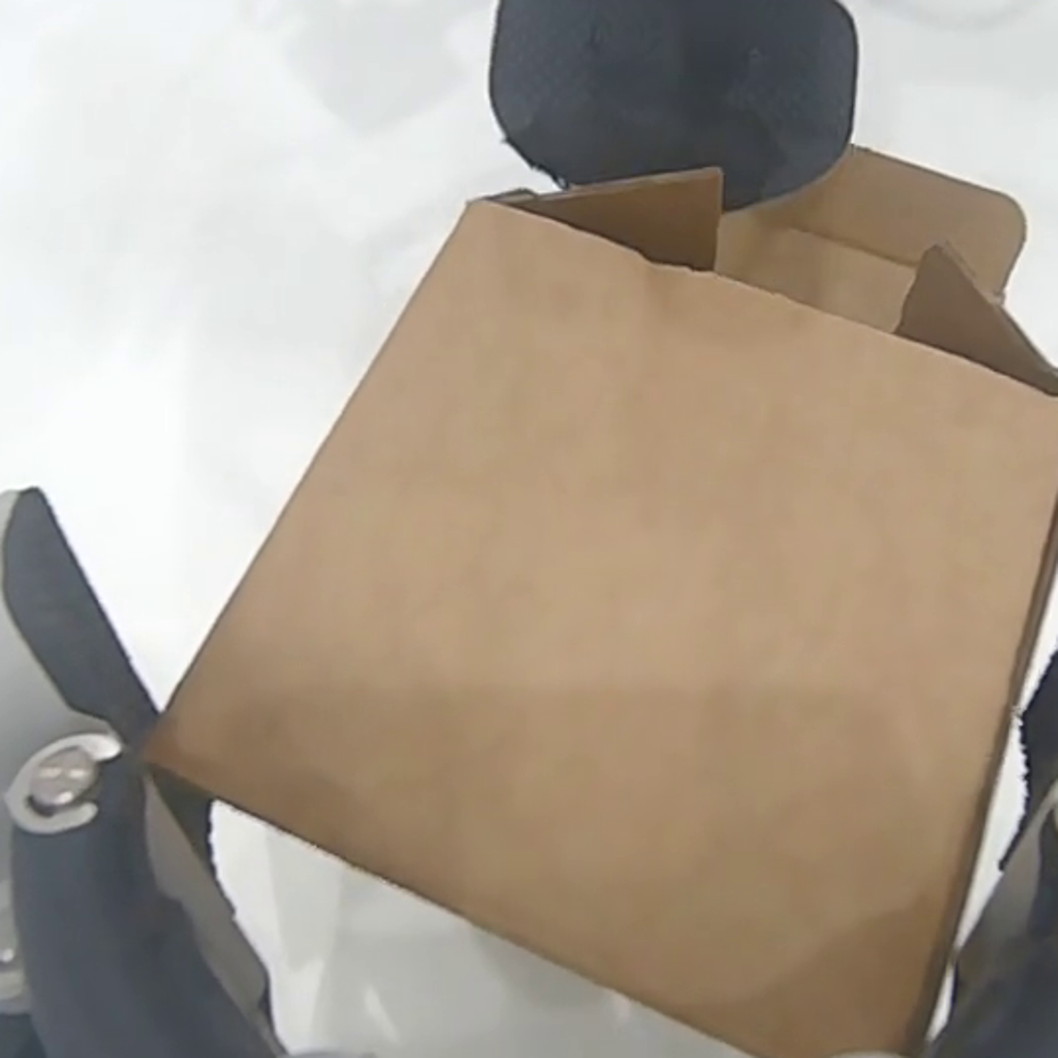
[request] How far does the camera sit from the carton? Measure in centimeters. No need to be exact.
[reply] 10 cm.
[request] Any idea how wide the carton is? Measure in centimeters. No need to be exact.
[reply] 8 cm.
